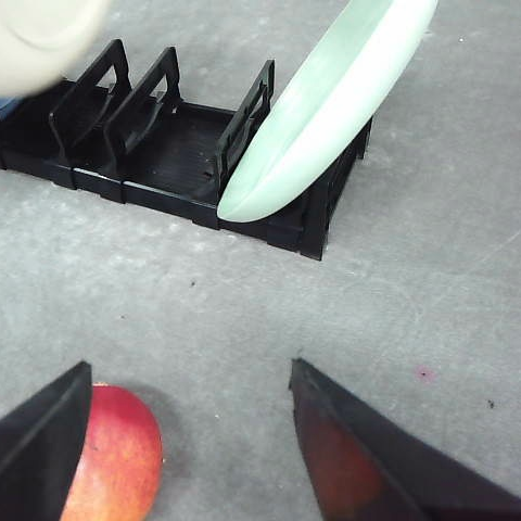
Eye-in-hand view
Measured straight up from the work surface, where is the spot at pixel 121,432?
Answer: 6.2 centimeters
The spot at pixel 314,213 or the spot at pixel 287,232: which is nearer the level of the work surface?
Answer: the spot at pixel 287,232
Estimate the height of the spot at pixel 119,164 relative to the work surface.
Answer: 3.6 centimeters
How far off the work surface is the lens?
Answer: 29.7 centimeters
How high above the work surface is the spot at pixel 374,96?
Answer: 14.4 centimeters
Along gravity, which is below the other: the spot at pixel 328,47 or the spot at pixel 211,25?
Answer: the spot at pixel 211,25
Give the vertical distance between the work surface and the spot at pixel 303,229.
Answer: 2.2 centimeters
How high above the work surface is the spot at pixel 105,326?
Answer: 0.0 centimeters
